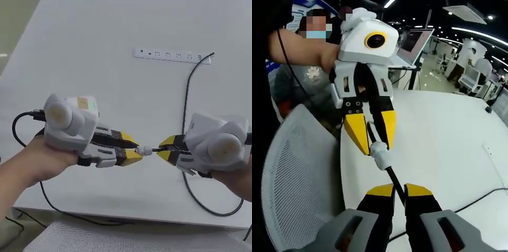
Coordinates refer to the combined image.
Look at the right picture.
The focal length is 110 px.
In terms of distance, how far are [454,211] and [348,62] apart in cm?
40.9

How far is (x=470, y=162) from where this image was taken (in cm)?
29.3

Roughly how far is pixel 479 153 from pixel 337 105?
20.31 inches

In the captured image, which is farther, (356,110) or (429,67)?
(429,67)

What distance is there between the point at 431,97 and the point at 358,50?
55.8 centimetres

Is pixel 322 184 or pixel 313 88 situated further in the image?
pixel 313 88

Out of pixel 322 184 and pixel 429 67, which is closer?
pixel 322 184

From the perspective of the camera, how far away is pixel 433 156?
0.315 metres

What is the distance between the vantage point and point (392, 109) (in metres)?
0.148

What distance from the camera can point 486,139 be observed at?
1.222ft

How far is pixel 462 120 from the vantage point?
46.0cm

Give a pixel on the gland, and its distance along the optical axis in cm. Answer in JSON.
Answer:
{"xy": [380, 153], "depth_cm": 12.0}

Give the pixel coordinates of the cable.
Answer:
(392, 175)

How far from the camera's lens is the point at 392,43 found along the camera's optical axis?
131mm

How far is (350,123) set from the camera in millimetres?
124

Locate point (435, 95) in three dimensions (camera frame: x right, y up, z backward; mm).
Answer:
(319, 188, -604)

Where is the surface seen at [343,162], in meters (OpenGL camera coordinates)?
(-0.110, -0.102, -0.292)

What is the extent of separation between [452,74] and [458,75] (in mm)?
267

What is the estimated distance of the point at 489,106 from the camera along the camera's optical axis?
58.8 centimetres
